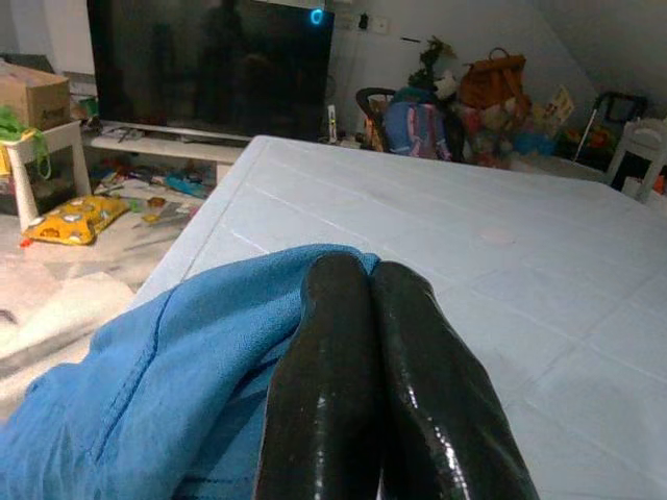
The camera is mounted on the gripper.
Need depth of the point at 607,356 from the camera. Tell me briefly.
Maybe 37.6 cm.
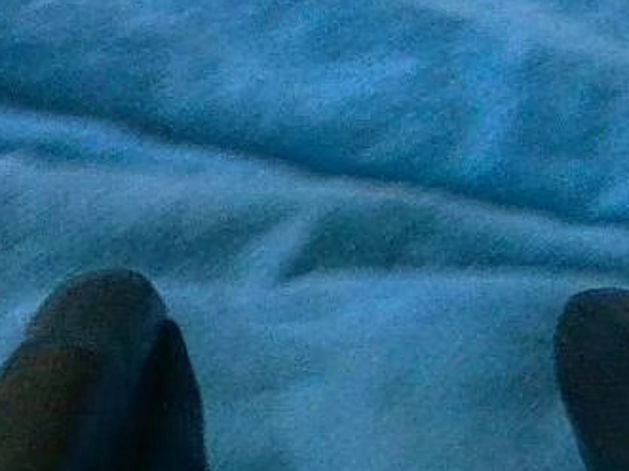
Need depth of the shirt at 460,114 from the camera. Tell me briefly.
Maybe 14.2 cm.
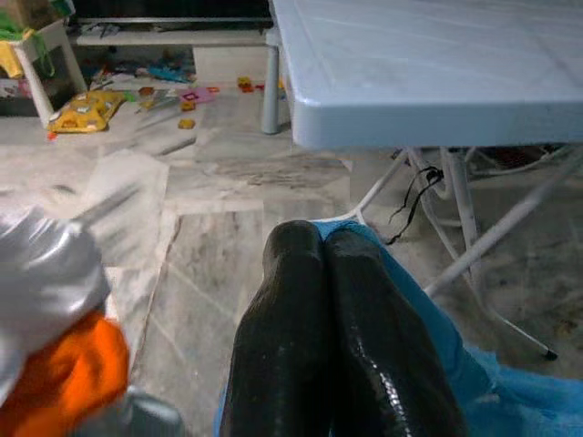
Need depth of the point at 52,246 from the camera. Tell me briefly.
Maybe 29.6 cm.
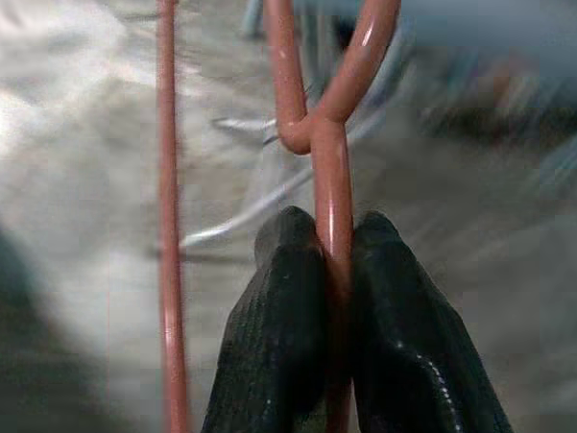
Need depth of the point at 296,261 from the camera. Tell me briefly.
Maybe 7.0 cm.
